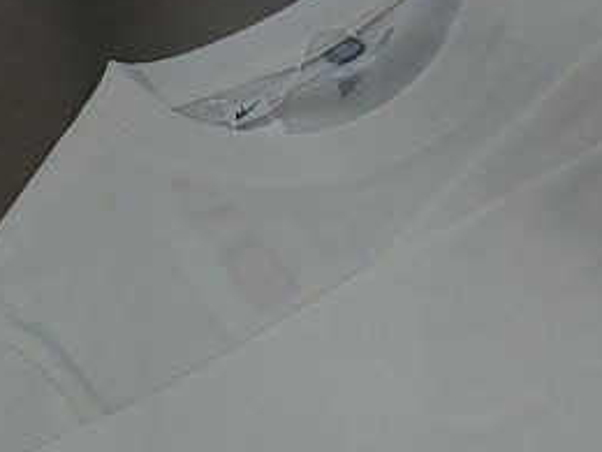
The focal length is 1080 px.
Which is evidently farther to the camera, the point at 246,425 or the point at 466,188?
the point at 466,188

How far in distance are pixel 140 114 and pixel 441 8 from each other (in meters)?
0.14

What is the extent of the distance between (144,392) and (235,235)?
7.3cm

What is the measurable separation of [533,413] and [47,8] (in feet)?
0.86

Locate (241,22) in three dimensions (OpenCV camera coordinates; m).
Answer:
(-0.026, -0.087, 0.471)

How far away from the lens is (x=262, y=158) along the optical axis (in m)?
0.44

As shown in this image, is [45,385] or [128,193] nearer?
[45,385]

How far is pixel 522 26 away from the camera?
477 millimetres

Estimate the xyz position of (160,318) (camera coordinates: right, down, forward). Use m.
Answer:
(-0.053, 0.035, 0.405)

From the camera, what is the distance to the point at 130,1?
0.47m

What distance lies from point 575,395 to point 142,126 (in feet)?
0.64

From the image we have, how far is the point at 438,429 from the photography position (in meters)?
0.39

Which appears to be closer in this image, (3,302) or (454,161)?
(3,302)

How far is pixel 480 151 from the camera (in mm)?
448

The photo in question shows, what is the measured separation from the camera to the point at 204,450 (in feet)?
1.25

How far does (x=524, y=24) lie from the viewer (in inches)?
18.80

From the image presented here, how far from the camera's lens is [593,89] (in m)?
0.46

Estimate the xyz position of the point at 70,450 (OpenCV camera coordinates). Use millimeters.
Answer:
(-83, 81, 378)

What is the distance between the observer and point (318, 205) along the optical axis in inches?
17.03

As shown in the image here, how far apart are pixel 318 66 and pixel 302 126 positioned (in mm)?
30

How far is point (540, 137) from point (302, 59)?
10.1cm
